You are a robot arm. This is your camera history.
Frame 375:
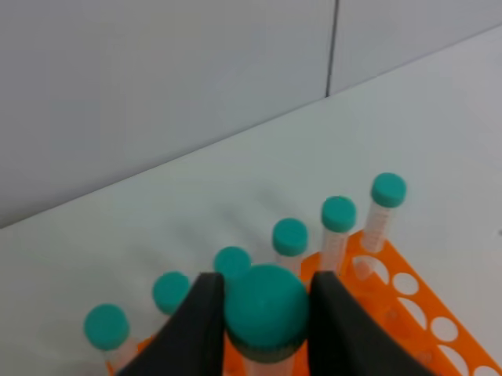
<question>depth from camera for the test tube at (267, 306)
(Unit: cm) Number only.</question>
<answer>11.1</answer>
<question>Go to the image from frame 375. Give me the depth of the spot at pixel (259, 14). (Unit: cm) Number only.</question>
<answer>39.7</answer>
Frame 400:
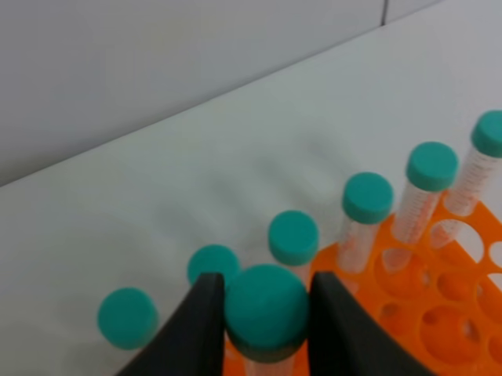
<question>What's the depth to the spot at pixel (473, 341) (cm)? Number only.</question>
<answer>24.1</answer>
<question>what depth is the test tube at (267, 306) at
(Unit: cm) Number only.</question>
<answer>10.8</answer>
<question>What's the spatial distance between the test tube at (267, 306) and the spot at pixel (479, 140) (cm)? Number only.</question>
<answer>15.7</answer>
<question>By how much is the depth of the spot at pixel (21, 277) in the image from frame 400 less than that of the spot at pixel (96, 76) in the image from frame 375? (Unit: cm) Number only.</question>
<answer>5.7</answer>
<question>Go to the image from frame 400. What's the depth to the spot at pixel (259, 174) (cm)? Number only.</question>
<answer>35.0</answer>
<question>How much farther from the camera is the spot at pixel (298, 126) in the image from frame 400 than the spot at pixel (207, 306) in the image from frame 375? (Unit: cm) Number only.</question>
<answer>27.6</answer>
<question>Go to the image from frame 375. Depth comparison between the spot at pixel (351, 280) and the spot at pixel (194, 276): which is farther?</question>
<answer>spot at pixel (194, 276)</answer>
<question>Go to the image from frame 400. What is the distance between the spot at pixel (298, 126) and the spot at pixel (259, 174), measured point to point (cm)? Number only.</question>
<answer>5.7</answer>
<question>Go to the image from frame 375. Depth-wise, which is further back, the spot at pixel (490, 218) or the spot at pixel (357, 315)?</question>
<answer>spot at pixel (490, 218)</answer>
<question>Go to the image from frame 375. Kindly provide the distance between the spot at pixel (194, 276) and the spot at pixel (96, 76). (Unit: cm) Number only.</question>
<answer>17.0</answer>
